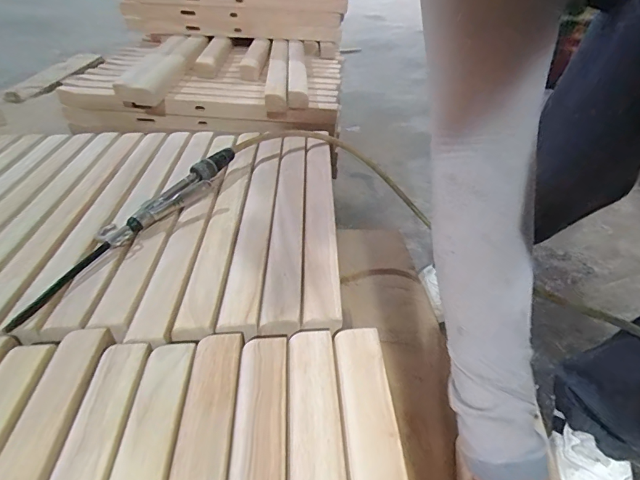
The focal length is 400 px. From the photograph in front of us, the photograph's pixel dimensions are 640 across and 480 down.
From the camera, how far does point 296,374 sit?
0.319m

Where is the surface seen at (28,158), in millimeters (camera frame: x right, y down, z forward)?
(-446, -124, 607)

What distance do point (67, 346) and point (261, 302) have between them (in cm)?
17.0

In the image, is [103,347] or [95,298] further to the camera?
[95,298]

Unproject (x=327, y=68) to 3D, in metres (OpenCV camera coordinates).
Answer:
(0.018, -0.428, 0.992)

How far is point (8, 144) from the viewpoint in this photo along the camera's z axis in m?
0.644

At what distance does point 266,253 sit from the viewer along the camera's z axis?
44.1 cm

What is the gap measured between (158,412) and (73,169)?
0.441 m

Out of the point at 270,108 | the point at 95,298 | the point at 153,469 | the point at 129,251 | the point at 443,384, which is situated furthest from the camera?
the point at 270,108

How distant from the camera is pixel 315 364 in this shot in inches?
12.84

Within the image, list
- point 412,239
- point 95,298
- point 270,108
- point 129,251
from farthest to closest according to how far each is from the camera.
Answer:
1. point 412,239
2. point 270,108
3. point 129,251
4. point 95,298

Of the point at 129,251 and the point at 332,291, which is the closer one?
the point at 332,291

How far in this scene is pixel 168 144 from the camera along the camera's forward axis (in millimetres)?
650

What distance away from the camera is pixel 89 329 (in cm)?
35.5

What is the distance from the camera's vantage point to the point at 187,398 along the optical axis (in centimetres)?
30.6

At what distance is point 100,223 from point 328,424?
0.381 m

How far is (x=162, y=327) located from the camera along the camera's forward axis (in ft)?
1.178

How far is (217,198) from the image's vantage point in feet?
1.725

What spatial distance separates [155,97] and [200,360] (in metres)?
0.602

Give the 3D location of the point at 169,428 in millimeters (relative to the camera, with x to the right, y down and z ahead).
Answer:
(-109, 137, 288)

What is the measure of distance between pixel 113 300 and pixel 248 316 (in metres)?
0.134

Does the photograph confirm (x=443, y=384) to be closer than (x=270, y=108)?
Yes

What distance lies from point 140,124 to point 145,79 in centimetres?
8.6
